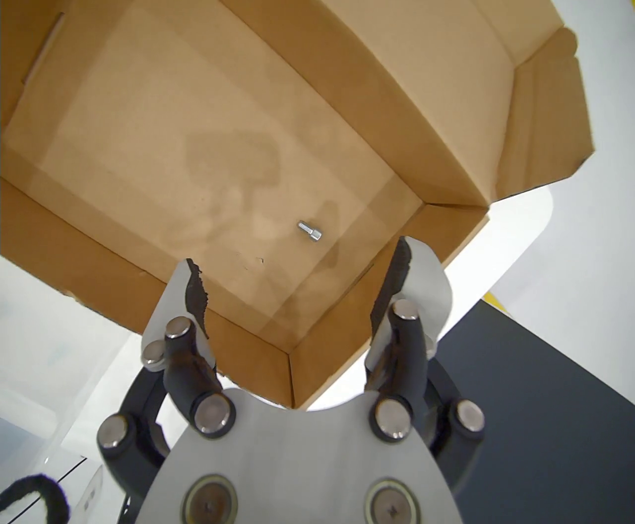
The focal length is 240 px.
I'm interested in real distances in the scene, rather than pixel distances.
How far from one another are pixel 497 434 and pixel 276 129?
90.4 cm

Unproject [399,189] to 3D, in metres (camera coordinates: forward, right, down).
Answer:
(0.209, 0.082, -0.056)

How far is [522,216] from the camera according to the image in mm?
238

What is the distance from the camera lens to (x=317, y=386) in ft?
0.618

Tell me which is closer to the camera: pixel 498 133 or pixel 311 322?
pixel 498 133

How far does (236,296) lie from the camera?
22.2 cm

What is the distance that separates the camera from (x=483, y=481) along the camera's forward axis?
55.0 cm

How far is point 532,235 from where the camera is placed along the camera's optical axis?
0.248m

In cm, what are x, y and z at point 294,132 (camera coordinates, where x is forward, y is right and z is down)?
(18.6, -1.0, -9.4)

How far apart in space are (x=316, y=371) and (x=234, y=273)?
0.111 metres

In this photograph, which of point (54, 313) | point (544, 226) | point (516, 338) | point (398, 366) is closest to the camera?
point (398, 366)

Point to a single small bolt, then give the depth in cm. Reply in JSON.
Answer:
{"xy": [311, 230], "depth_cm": 20.8}

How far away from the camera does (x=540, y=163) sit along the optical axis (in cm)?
14.5

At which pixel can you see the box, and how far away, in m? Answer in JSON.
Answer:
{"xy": [150, 125], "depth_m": 0.172}

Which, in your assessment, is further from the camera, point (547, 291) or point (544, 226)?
point (547, 291)

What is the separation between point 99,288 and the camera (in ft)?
0.521

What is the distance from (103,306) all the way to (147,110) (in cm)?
14.1

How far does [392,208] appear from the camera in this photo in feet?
0.701

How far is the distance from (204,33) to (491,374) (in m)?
0.993
